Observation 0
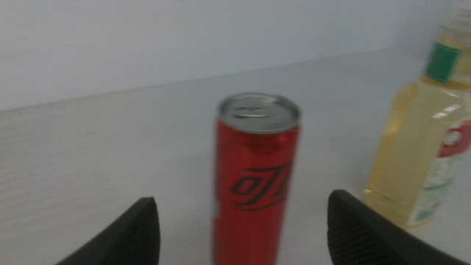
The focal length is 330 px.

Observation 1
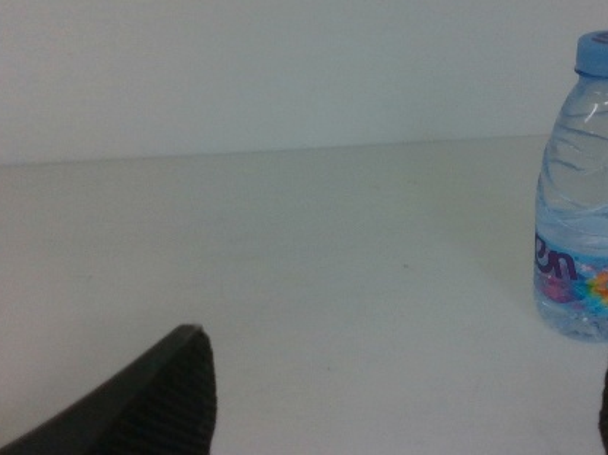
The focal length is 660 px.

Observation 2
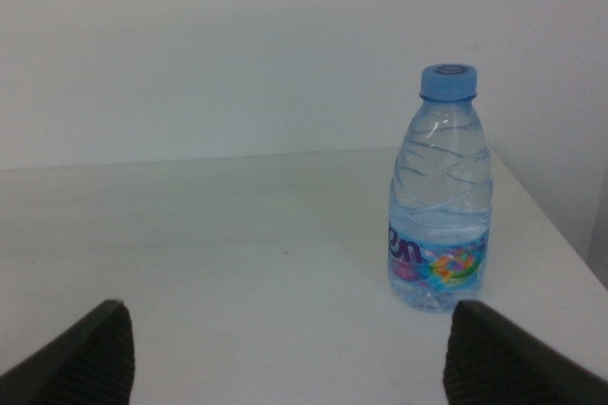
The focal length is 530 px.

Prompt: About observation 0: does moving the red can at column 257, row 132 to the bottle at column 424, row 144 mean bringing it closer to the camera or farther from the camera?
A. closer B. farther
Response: B. farther

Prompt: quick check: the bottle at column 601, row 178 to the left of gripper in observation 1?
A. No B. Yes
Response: A. No

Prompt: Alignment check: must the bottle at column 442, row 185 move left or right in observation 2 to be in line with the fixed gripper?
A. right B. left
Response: B. left

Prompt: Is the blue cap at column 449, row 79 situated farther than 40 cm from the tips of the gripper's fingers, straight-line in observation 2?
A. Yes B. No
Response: B. No

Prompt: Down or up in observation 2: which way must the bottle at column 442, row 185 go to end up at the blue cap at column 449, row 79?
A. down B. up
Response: B. up

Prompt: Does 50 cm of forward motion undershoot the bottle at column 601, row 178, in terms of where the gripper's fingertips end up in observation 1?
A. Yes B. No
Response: B. No

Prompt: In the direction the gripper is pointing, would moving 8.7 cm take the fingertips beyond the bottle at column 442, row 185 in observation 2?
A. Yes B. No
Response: B. No

